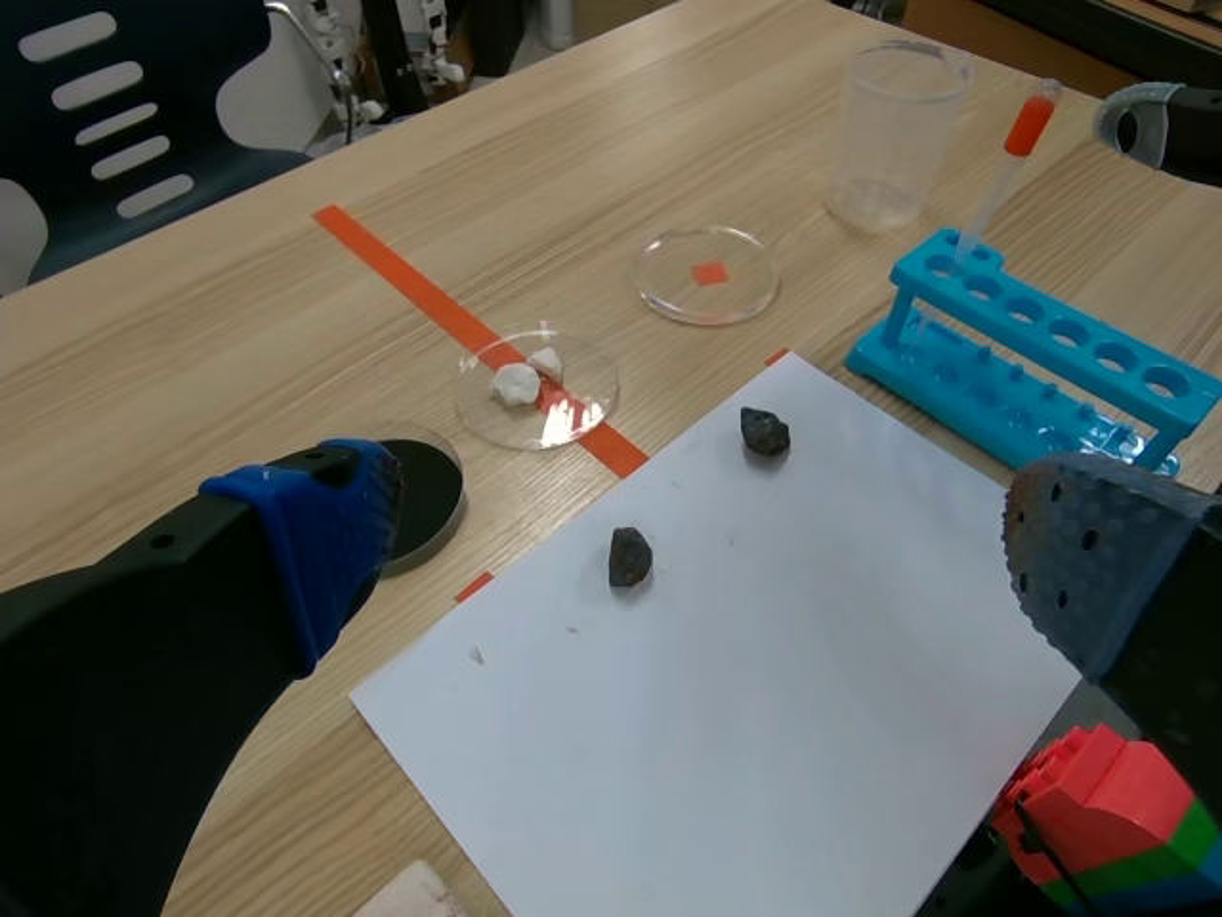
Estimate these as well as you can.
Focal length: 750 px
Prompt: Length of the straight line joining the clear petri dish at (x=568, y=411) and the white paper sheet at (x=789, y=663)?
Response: 177 mm

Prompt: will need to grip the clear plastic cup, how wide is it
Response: 69 mm

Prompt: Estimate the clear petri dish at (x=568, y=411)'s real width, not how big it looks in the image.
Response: 88 mm

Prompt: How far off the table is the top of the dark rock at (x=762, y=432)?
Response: 18 mm

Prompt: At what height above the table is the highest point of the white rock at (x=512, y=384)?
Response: 16 mm

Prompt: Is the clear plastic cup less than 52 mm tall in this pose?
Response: No

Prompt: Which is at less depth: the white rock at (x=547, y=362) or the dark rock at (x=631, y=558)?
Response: The dark rock

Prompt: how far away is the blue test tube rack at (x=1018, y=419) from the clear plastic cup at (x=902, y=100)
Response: 199 mm

